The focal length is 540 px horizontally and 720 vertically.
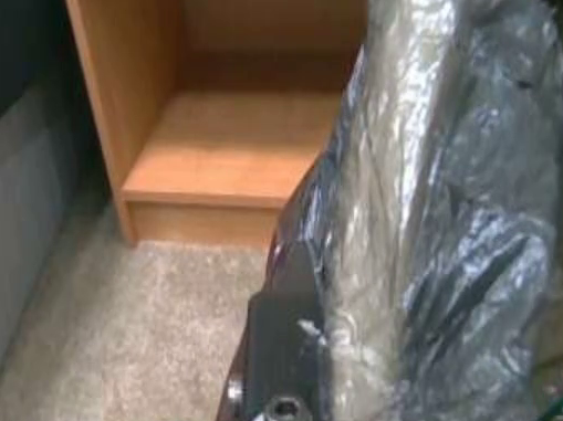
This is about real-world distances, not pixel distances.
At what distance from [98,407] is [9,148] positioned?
0.709 ft

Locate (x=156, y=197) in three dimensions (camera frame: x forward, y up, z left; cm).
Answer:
(60.7, 1.0, 14.3)

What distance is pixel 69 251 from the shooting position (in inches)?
24.77

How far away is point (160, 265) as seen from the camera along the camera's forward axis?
0.608 m

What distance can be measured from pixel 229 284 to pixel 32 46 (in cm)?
27.4

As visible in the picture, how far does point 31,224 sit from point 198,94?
266mm

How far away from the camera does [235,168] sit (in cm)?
62.8

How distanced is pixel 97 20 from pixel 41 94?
0.333 ft

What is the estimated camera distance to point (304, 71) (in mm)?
769

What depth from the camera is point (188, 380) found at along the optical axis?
1.608 feet

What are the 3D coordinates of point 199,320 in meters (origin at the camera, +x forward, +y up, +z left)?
(0.542, -0.086, 0.084)

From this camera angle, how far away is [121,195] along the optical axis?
0.610m

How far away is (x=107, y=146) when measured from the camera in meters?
0.579

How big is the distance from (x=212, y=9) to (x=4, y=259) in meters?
0.408

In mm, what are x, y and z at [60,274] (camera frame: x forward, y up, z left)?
(606, -56, 257)

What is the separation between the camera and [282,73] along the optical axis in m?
0.769

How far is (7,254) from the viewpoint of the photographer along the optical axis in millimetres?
524

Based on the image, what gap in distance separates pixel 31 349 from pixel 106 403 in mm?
115
